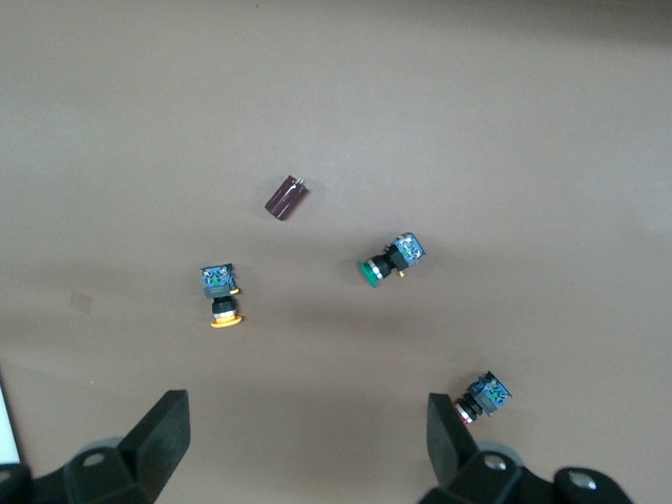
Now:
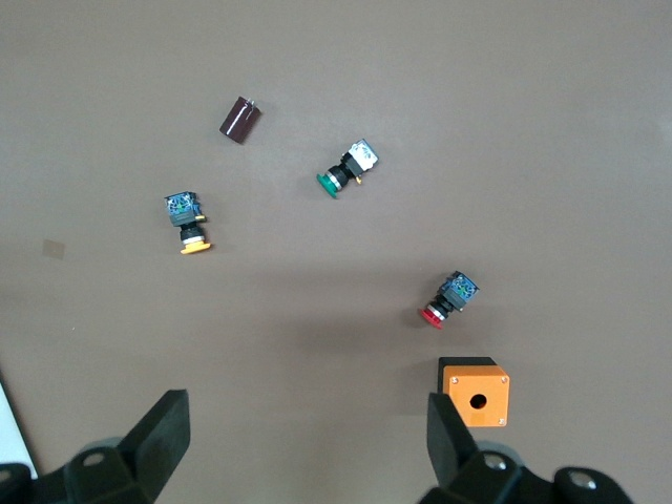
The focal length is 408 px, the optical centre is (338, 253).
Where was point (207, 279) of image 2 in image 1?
[233, 350]
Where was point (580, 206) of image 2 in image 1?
[624, 321]
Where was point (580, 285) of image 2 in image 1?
[614, 399]
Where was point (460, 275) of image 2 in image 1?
[493, 379]
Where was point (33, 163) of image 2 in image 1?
[71, 214]
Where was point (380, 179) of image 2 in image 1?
[423, 274]
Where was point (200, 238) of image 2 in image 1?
[231, 313]
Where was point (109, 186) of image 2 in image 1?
[145, 246]
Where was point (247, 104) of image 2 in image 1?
[295, 184]
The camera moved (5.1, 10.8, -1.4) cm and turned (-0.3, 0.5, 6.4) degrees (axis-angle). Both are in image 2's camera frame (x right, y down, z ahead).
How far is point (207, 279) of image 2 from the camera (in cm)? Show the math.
In image 1: (233, 350)
Lens distortion: small
Corrected for the turn = (233, 350) rotated by (0.3, -0.5, -6.4) degrees = (241, 359)
Parallax in y = 359 - 279 = 80 px
Pixels from centre = 359 - 253 = 106 px
Depth = (focal length × move down - pixels from centre × move ahead) / parallax = (408 × 10.8 - 106 × (-1.4)) / 80 = (4406.4 - (-148.4)) / 80 = 4554.8 / 80 = 56.9 cm
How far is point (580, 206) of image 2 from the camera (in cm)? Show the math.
In image 1: (624, 321)
Lens distortion: small
Corrected for the turn = (624, 321) rotated by (0.3, -0.5, -6.4) degrees = (624, 287)
Parallax in y = 287 - 206 = 81 px
Pixels from centre = 287 - 253 = 34 px
Depth = (focal length × move down - pixels from centre × move ahead) / parallax = (408 × 10.8 - 34 × (-1.4)) / 81 = (4406.4 - (-47.6)) / 81 = 4454 / 81 = 55.0 cm
